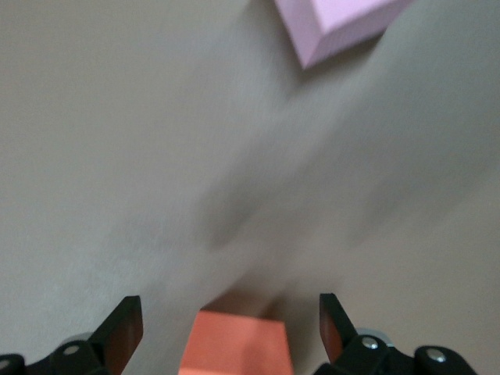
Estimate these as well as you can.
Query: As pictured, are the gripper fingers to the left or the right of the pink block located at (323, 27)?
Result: left
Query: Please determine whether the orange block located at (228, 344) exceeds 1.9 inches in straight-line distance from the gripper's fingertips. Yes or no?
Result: no
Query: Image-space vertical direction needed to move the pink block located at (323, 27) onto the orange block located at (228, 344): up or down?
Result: down
